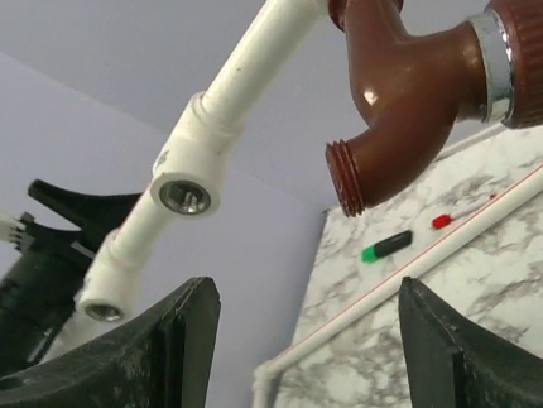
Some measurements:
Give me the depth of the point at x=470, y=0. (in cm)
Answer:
53.1 cm.
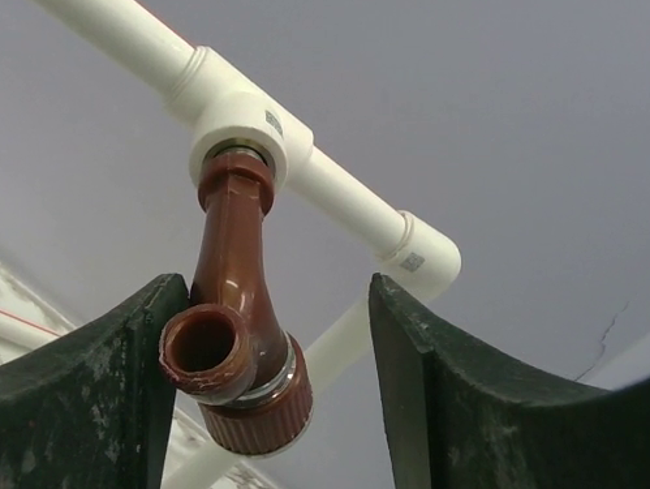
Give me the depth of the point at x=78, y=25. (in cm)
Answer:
17.6 cm.
